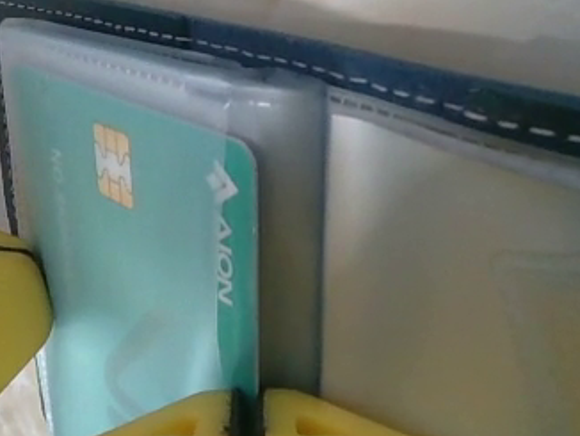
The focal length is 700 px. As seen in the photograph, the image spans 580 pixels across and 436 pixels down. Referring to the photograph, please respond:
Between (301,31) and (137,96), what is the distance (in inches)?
0.86

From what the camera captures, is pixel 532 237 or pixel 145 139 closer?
pixel 532 237

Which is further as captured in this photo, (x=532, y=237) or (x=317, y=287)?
(x=317, y=287)

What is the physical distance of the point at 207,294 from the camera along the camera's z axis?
0.288ft

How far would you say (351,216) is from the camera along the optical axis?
78mm

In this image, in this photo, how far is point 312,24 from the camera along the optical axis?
80mm

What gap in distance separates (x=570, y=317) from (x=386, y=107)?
1.03 inches

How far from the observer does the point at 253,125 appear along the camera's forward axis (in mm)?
76

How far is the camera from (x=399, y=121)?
7.1 cm

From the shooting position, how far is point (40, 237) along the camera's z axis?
11.6 cm

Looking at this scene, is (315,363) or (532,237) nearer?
(532,237)

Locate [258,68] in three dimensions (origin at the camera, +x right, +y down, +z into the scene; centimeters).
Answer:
(-0.4, -1.8, 8.2)

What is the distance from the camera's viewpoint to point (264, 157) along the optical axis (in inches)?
3.04

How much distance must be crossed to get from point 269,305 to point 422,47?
3.5 centimetres

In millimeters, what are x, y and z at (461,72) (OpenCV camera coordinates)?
(17, -14, 68)

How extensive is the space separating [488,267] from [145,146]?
4.4 cm

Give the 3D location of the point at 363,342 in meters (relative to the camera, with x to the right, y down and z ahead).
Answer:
(0.008, 0.014, 0.083)

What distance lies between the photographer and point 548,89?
0.063 meters

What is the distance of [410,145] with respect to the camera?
0.232 feet
